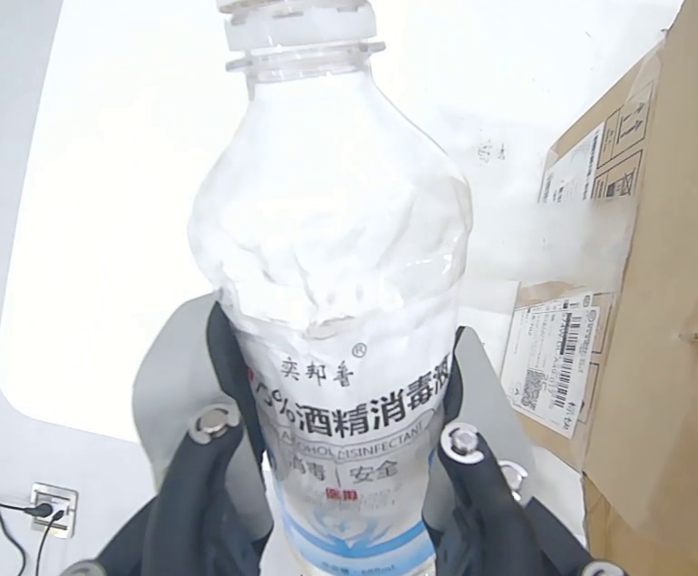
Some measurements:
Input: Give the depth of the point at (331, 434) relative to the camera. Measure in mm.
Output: Estimated at 100 mm.
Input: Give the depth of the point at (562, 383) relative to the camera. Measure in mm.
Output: Estimated at 249 mm.
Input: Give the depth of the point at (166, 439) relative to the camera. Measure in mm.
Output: Estimated at 92 mm.
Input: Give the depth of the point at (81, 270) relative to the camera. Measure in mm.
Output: Estimated at 391 mm.
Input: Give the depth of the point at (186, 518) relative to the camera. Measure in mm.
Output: Estimated at 69 mm.
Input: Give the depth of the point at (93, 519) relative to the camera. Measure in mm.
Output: Estimated at 954 mm.
